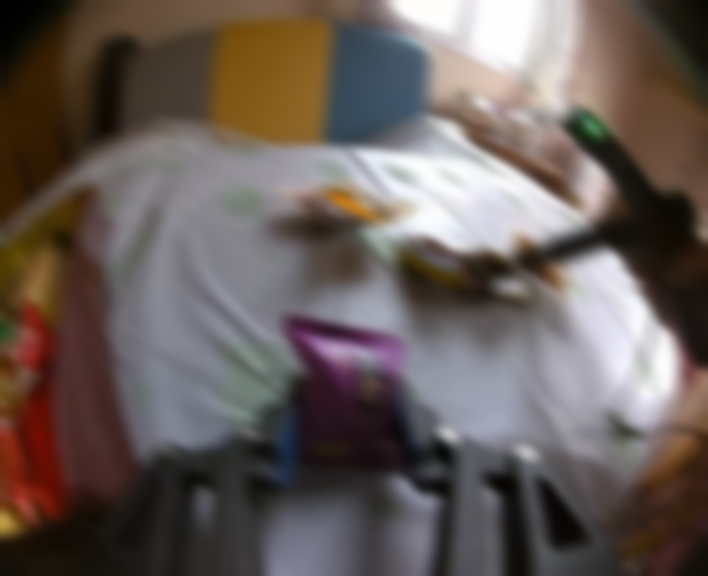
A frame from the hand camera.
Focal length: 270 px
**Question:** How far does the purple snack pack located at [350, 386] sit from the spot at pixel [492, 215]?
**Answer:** 12.8 in

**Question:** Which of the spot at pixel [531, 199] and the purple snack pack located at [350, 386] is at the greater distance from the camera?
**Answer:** the spot at pixel [531, 199]

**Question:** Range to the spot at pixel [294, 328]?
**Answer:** 4.4 in

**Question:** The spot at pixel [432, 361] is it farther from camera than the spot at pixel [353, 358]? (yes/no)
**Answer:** yes

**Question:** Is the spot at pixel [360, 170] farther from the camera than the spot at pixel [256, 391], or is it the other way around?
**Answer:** the spot at pixel [360, 170]

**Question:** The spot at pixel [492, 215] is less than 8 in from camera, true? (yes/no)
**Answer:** no

